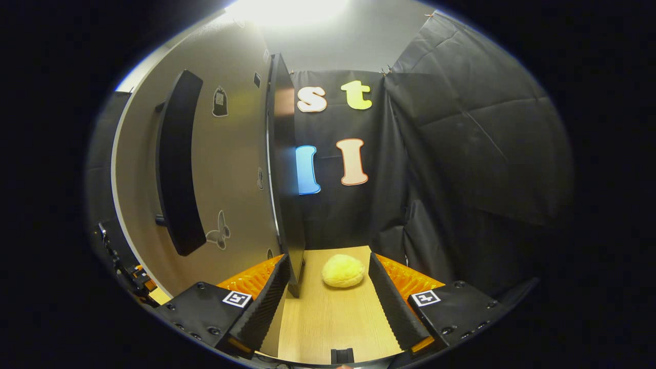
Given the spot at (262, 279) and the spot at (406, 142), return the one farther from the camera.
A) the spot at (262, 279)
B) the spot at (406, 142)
B

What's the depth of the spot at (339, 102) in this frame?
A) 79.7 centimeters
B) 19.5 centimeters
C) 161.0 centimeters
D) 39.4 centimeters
A

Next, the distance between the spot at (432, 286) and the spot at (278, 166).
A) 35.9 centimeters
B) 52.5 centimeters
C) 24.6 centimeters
A

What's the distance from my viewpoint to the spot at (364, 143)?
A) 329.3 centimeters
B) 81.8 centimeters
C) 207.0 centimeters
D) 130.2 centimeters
B

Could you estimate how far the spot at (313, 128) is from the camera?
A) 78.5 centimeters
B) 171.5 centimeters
A

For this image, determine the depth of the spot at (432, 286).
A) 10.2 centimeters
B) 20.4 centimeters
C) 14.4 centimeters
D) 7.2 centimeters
D

